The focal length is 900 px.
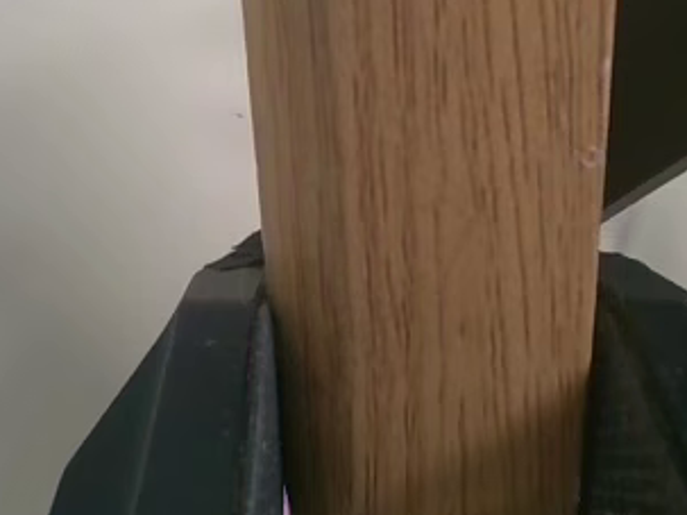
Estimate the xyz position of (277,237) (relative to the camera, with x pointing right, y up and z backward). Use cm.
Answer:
(-0.6, 0.2, -8.0)

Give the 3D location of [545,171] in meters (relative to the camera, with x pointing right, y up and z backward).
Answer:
(0.016, 0.007, -0.073)

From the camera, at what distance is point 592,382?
80 millimetres

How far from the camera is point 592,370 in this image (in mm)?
80

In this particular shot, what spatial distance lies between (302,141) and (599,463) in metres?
0.04

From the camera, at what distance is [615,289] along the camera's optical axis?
0.08 m

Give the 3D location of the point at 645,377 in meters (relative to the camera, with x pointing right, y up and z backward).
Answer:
(0.024, -0.009, -0.072)

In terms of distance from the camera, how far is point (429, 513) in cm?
8.0

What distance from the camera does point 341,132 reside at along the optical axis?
7.0cm

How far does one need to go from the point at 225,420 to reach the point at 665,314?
0.04 m

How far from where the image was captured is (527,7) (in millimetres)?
70

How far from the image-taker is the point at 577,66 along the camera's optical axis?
7.2 cm

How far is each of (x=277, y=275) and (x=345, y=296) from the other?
0.42 inches

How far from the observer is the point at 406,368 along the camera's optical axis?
0.245 feet

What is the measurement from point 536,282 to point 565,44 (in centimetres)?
2.0

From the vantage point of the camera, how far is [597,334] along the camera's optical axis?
0.262 feet

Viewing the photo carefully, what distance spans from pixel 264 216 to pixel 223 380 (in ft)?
0.06
